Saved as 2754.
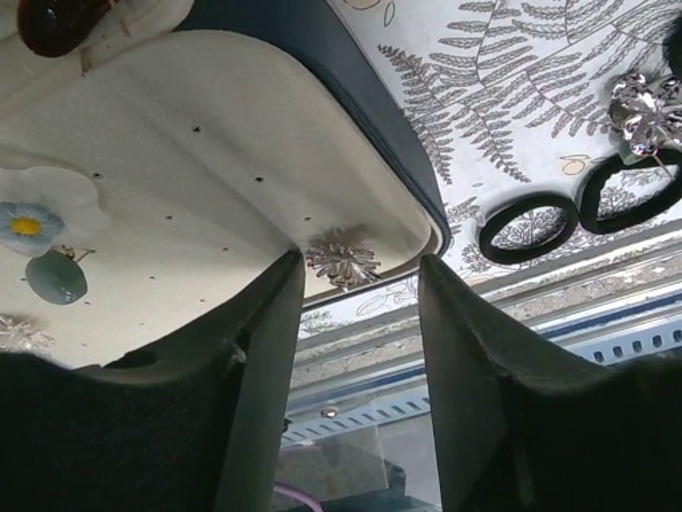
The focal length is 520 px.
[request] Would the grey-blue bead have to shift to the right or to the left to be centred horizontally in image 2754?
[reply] right
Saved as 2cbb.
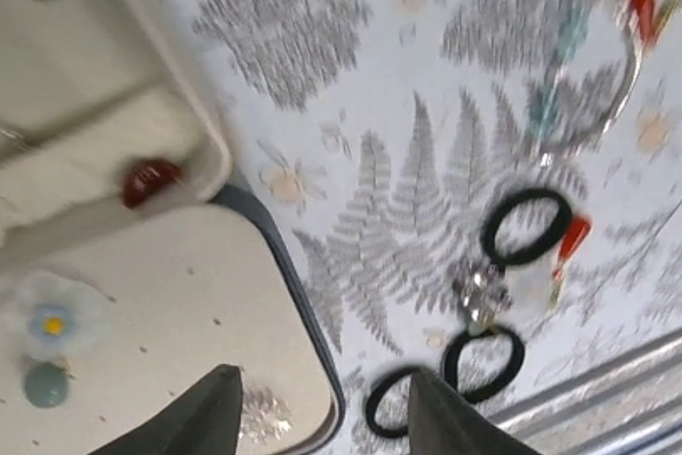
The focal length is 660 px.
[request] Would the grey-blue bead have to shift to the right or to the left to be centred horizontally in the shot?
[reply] right
